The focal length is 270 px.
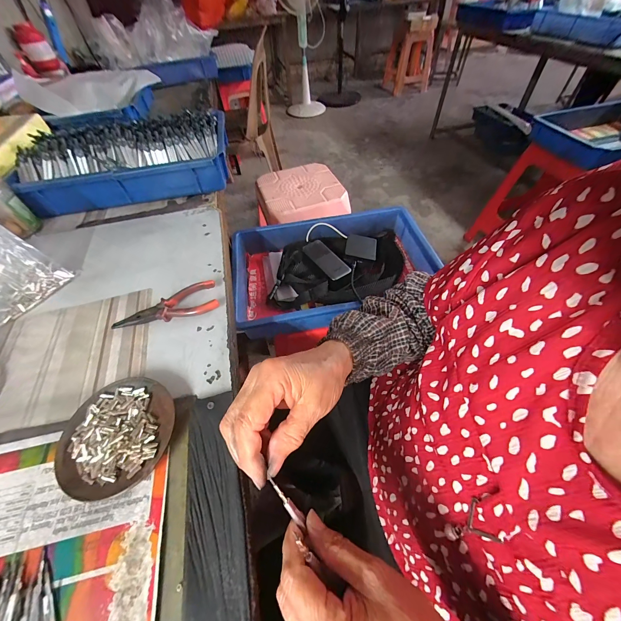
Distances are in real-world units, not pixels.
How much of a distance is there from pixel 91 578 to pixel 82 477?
8.1 centimetres

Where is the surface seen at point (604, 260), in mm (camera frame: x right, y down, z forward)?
(179, -31, 162)

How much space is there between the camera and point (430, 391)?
0.255m

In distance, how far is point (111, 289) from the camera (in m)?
0.430

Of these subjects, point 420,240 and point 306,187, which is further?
point 306,187

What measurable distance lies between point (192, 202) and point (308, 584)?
63.8cm

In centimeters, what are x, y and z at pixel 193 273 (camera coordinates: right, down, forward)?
(-19.8, -6.2, 45.0)

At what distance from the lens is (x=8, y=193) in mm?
498

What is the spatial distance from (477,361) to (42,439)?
1.479 feet

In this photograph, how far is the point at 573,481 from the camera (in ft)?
0.542

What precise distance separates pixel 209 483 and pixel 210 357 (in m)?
0.144

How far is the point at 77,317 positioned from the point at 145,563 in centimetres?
33.7

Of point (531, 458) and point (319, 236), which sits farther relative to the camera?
point (319, 236)

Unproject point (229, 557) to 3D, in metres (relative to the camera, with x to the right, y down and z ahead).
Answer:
(-0.068, 0.208, 0.223)

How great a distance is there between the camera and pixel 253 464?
17.8 centimetres

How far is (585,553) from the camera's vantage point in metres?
0.151

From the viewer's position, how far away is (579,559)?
0.155 metres

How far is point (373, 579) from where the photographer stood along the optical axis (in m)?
0.169

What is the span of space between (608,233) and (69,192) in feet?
2.560

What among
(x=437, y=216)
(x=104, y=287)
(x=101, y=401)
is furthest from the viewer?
(x=437, y=216)

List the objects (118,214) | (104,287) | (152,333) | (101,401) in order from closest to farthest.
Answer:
(101,401), (152,333), (104,287), (118,214)

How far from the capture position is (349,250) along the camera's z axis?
60.8cm

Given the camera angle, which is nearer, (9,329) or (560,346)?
(560,346)
